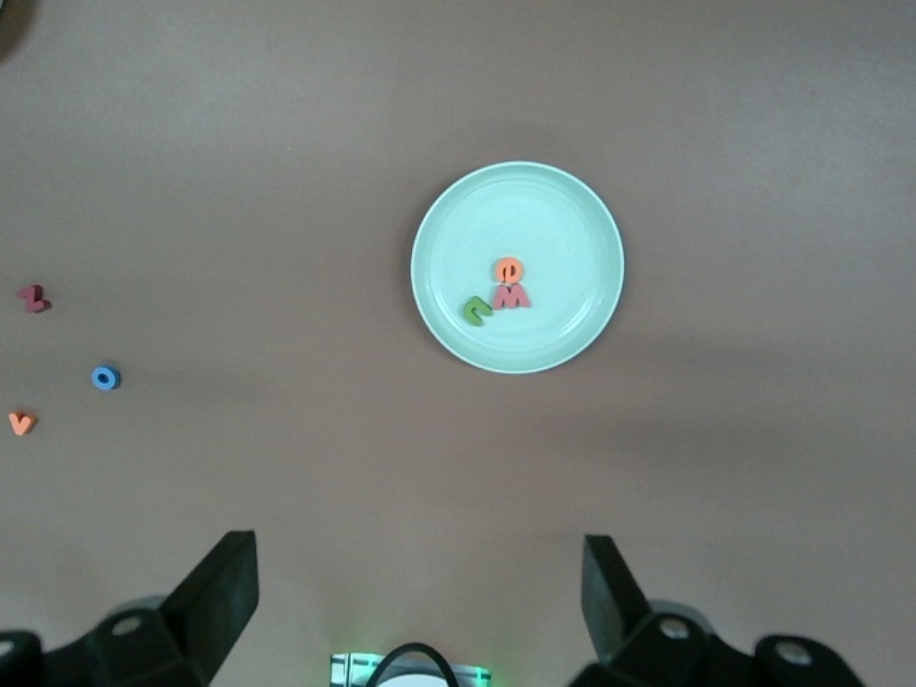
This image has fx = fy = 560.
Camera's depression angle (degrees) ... 75
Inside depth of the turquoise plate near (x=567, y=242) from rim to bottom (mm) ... 21
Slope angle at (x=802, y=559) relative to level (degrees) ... 0
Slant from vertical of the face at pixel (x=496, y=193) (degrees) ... 77
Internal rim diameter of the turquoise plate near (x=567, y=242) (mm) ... 189
